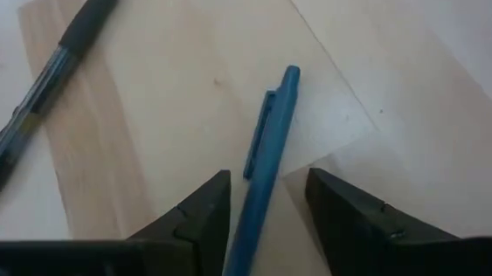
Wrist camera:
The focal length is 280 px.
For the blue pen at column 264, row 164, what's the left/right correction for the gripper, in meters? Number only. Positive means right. -0.003
